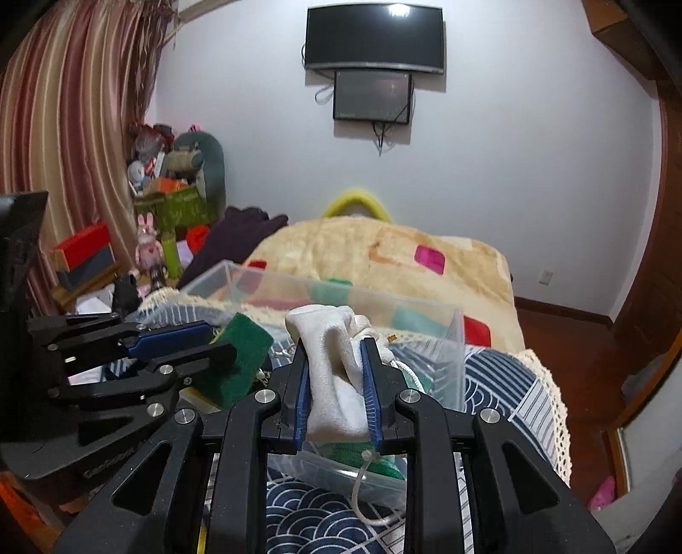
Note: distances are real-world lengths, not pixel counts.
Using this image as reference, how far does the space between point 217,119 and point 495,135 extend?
166.8 cm

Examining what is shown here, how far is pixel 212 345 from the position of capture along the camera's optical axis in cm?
13.3

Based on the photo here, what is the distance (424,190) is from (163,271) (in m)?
1.320

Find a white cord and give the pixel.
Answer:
[354, 494]

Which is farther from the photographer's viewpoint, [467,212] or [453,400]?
[467,212]

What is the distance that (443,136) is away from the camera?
3.681 feet

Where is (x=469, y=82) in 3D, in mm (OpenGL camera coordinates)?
(696, 1024, -916)

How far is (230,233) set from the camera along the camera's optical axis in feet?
2.426

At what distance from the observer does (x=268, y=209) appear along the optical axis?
1.618 metres

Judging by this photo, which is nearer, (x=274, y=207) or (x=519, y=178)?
(x=519, y=178)

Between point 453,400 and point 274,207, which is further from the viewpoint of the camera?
point 274,207

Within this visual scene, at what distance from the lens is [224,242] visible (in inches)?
28.21

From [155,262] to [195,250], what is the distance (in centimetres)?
18.3

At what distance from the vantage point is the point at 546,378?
20.2cm

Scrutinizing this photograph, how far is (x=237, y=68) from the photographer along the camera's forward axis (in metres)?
1.159

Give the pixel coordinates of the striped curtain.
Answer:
[73, 128]

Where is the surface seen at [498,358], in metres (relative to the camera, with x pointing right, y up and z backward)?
(0.171, -0.078, -0.226)

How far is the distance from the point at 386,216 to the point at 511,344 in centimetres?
109.6

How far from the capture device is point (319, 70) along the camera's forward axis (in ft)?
3.583
